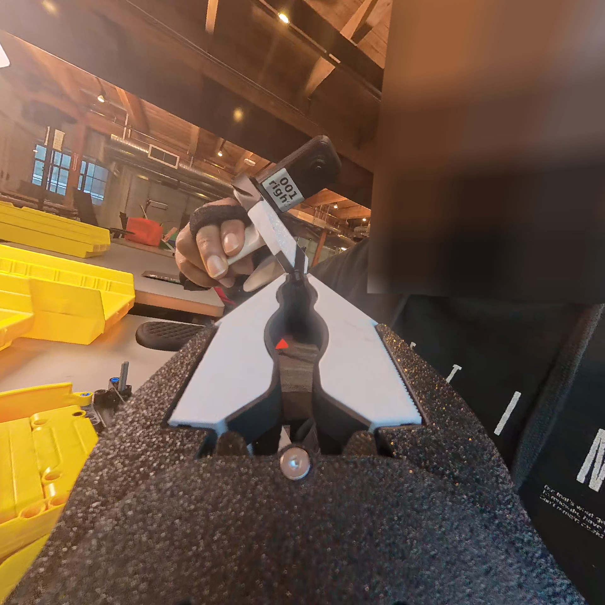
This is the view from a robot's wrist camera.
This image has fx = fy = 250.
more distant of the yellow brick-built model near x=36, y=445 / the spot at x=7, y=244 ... the spot at x=7, y=244
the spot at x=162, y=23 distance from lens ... 280 cm
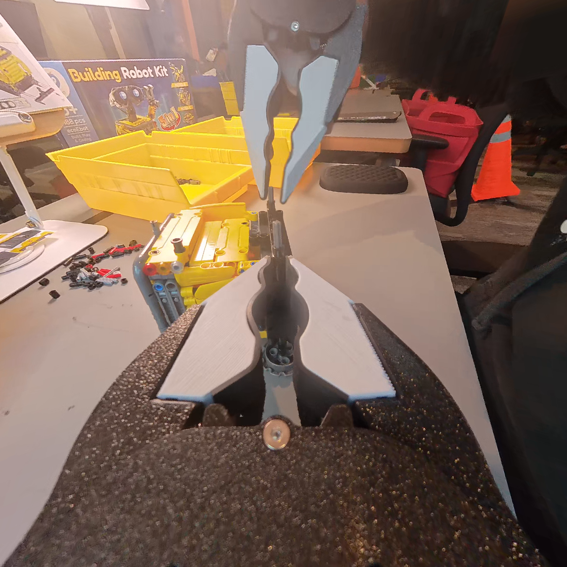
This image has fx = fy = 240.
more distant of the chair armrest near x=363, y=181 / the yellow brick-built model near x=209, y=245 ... the chair armrest
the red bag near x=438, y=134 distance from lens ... 84 cm
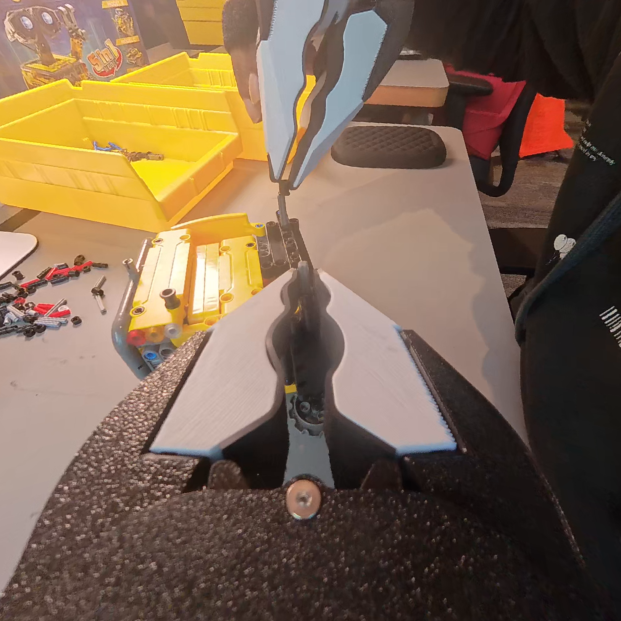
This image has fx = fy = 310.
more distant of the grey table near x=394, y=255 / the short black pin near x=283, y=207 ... the grey table
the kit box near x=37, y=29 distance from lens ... 45 cm
